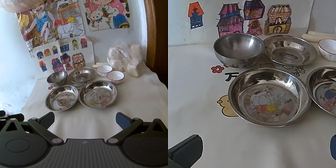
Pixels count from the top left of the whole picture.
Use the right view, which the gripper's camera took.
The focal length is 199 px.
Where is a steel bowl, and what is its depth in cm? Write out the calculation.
Pixel: (238, 49)
Endpoints: (213, 49), (264, 51)
Span in the image = √((264 − 213)² + (51 − 49)²) = 51 px
Real span ≈ 12.8 cm
Depth = focal length × real span / span in the image = 199 × 12.8 / 51 = 49.9 cm
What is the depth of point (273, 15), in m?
0.580
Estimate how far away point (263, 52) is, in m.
0.492
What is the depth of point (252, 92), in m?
0.446
